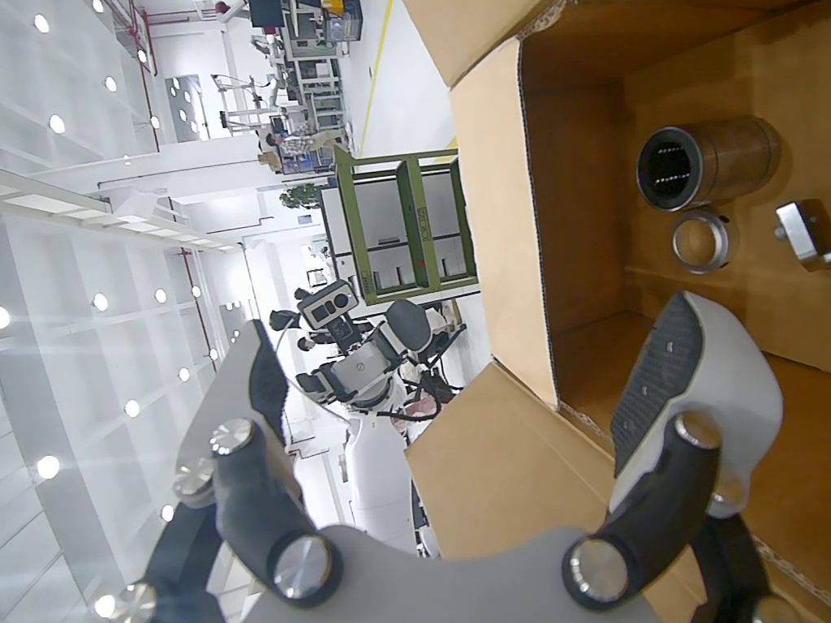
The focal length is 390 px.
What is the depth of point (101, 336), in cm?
417.0
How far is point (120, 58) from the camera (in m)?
4.508
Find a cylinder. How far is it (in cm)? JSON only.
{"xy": [721, 159], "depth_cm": 20.6}
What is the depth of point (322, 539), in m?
0.060
